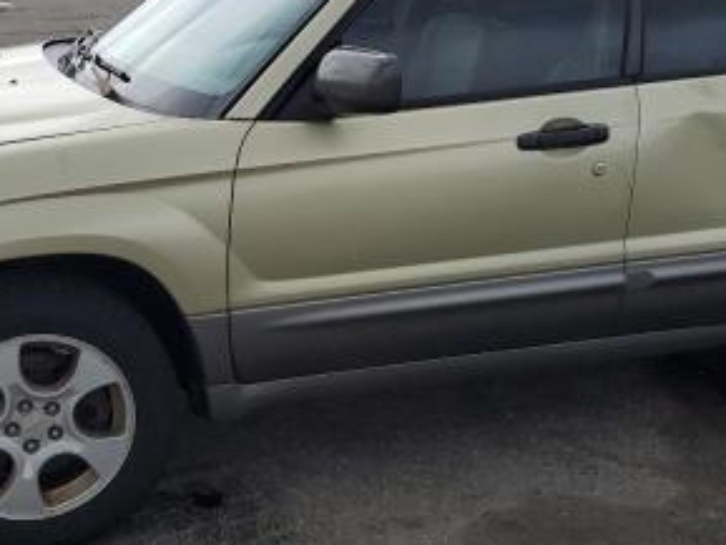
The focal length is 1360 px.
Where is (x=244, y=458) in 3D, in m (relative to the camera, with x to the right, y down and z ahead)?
(-0.36, 0.57, 4.15)

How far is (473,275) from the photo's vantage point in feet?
12.3

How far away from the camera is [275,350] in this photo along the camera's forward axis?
3635mm

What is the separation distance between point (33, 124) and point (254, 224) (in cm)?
64

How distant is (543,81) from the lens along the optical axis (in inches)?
149

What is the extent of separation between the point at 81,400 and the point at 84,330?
0.21m

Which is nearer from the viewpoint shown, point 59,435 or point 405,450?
point 59,435

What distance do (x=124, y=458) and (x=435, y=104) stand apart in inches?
49.3

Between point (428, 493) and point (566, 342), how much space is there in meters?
0.59

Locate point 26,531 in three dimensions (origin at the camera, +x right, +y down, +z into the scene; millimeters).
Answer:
(-866, 665, 3521)

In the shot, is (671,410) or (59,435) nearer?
(59,435)

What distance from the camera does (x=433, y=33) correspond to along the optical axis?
3.72m

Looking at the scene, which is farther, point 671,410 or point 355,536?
point 671,410

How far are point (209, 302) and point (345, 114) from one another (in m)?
0.60

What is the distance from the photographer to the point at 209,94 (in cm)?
362

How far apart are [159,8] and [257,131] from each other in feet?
3.46

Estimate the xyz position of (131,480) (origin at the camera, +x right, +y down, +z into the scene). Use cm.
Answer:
(-61, 55, 358)

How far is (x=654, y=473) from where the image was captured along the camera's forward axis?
404 cm

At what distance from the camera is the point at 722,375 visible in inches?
190

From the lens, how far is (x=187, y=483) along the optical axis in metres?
3.98

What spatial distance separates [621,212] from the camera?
12.6ft
